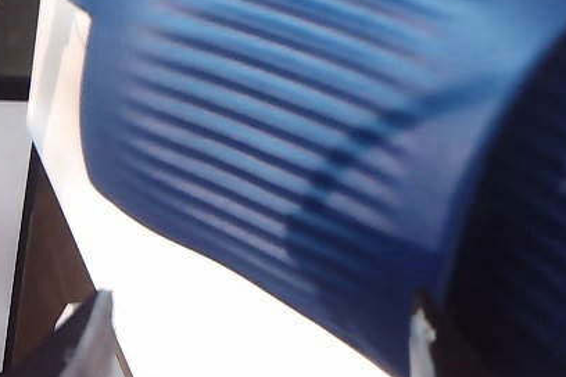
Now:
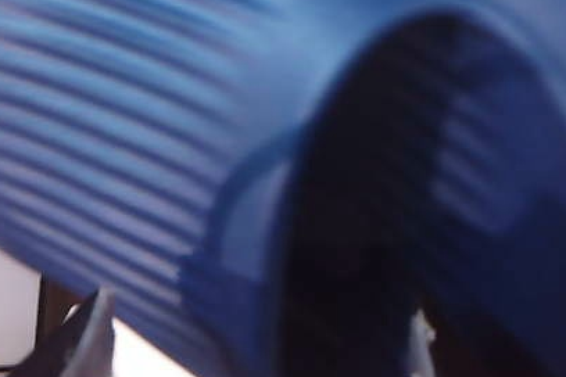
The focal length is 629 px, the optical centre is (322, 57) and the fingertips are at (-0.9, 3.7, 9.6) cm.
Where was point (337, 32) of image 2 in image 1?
[540, 13]
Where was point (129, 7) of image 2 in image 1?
out of view
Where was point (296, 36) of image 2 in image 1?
[498, 14]
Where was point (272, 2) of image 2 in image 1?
out of view
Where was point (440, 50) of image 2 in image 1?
out of view
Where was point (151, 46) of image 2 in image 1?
[341, 22]
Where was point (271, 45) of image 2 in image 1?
[471, 23]
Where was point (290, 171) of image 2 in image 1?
[484, 141]
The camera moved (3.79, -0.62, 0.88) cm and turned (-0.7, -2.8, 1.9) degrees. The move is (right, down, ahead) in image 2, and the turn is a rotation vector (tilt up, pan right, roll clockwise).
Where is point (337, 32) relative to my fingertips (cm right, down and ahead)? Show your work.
Match in image 1: (540, 13)
Lens distortion: small
Without the rotation = (540, 13) rotated by (0.7, 2.8, -1.9) degrees = (574, -3)
Disparity in x = 574 − 337 = 237 px
Pixels from centre = 574 − 322 = 252 px
Depth = (focal length × move right − pixels from centre × move ahead) ÷ disparity = (629 × 3.79 − 252 × 0.88) ÷ 237 = (2383.91 − 221.76) ÷ 237 = 2162.15 ÷ 237 = 9.1 cm
Right of the camera = (x − centre x) × depth ÷ focal length = (337 − 322) × 9.1 ÷ 629 = 0.2 cm
Down from the camera = (y − centre y) × depth ÷ focal length = (32 − 57) × 9.1 ÷ 629 = -0.4 cm
Offset = (right, down, depth) − fingertips = (0.2, -0.4, 9.1) − (-0.9, 3.7, 9.6) = (1.1, -4.1, -0.5) cm
Would the fingertips close on that exact spot? no
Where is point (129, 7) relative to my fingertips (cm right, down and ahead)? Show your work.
Match in image 1: out of view, so can't triangulate
Depth by eye ≈ 10.9 cm
Right of the camera = (x − centre x) × depth ÷ focal length = (129 − 322) × 10.9 ÷ 629 = -3.3 cm
Down from the camera = (y − centre y) × depth ÷ focal length = (7 − 57) × 10.9 ÷ 629 = -0.9 cm
Offset = (right, down, depth) − fingertips = (-3.3, -0.9, 10.9) − (-0.9, 3.7, 9.6) = (-2.4, -4.6, 1.3) cm
Would the fingertips close on that exact spot? no
